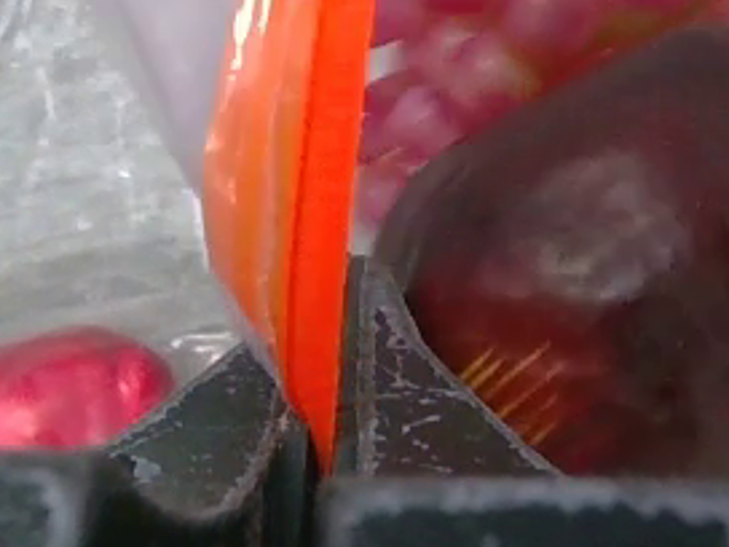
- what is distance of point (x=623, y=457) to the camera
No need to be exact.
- About 0.15 m.
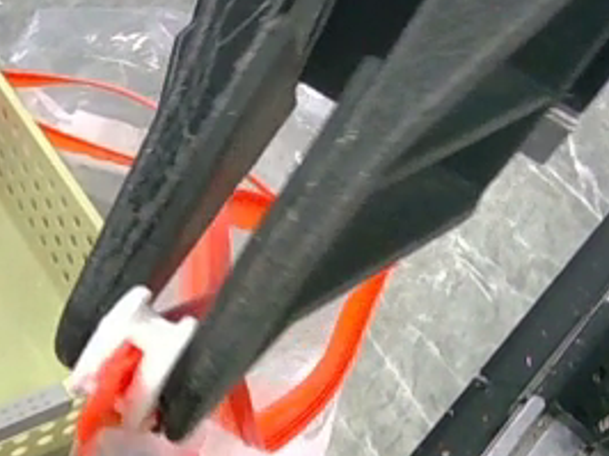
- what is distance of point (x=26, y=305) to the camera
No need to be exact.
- About 0.51 m.
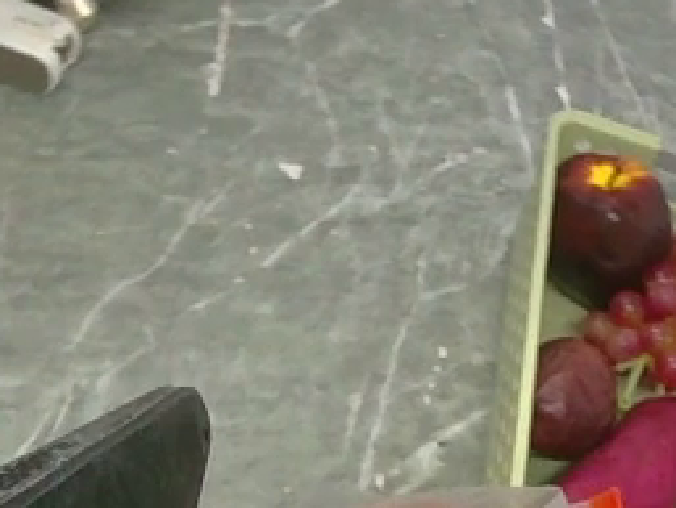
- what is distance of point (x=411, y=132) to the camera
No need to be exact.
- About 0.62 m.
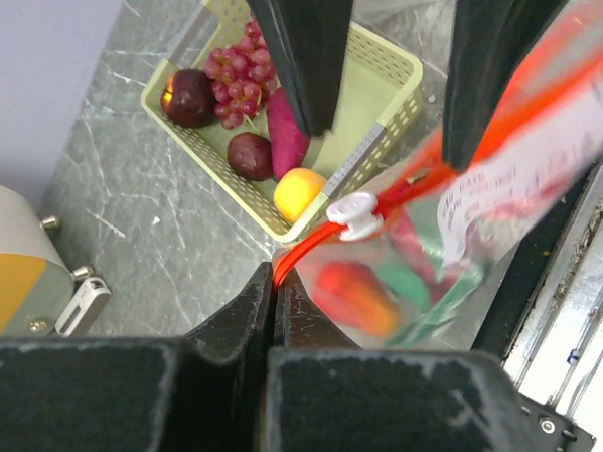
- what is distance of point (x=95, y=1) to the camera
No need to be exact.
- About 0.63 m.
